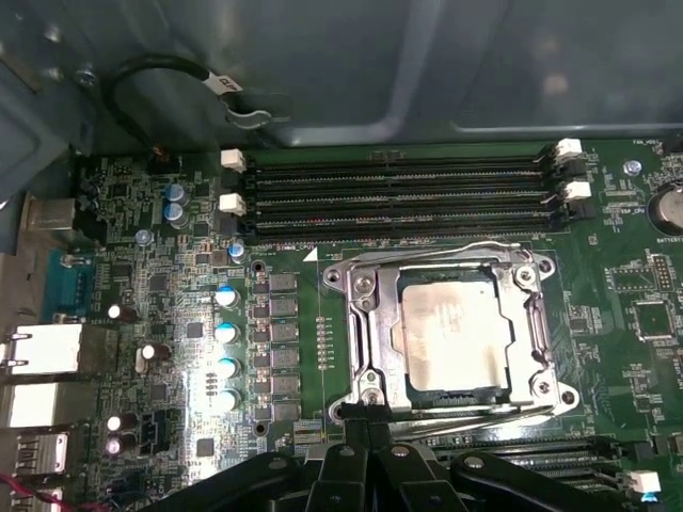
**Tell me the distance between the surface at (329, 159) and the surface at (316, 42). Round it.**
approx. 0.06 m

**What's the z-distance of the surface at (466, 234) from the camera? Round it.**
approx. 0.19 m

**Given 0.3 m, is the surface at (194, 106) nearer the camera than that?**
yes

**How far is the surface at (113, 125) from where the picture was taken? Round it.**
approx. 0.17 m

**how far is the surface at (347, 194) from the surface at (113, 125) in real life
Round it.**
approx. 0.10 m

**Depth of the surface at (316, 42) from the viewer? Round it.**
approx. 0.14 m

